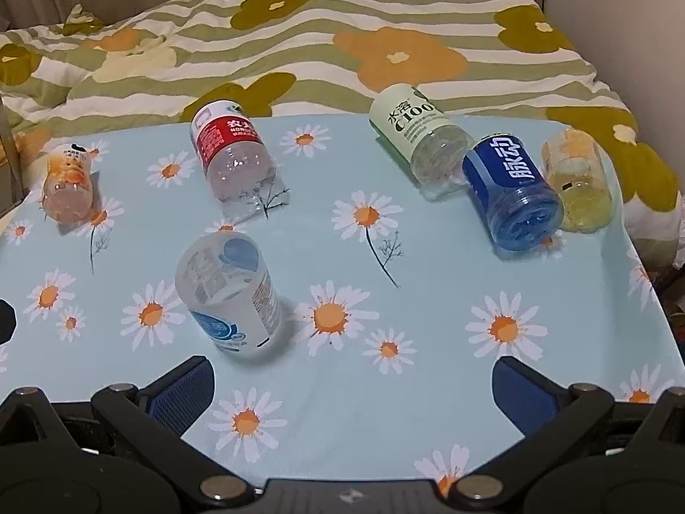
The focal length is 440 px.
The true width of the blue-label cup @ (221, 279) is 5.5 cm.
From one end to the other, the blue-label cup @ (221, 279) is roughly 8.6 cm.
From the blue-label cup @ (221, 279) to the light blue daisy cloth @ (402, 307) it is 13.6 cm.
